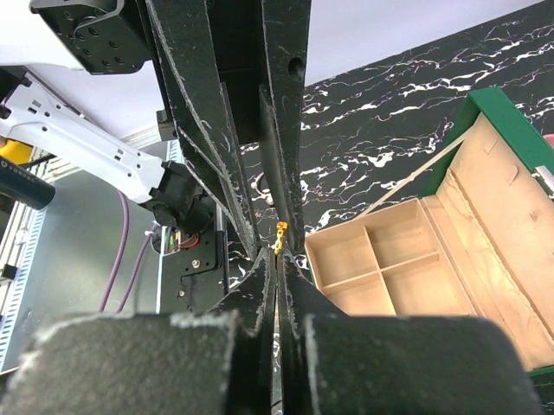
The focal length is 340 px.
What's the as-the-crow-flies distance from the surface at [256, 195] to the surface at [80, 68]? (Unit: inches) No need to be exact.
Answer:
15 in.
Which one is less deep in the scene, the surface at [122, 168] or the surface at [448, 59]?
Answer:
The surface at [122, 168].
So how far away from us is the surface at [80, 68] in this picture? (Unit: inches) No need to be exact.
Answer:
10 in.
